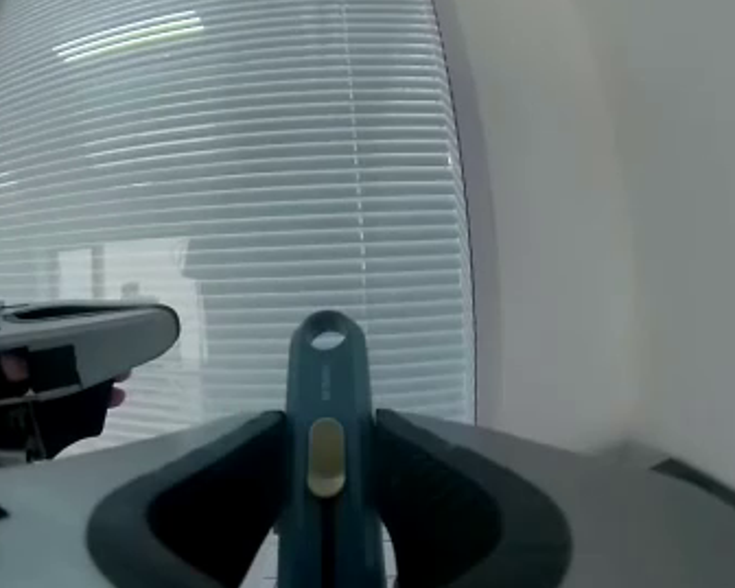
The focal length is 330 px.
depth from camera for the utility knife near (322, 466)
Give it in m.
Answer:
Depth: 0.103 m.
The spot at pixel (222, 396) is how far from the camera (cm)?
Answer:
Looks like 46.3 cm.
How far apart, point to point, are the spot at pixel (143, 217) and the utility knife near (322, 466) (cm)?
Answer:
That's roughly 49.8 cm.
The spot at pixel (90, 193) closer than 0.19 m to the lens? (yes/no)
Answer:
No.
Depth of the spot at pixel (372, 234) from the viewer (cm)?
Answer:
About 47.0 cm from the camera.
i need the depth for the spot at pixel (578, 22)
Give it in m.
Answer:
Close to 0.445 m.
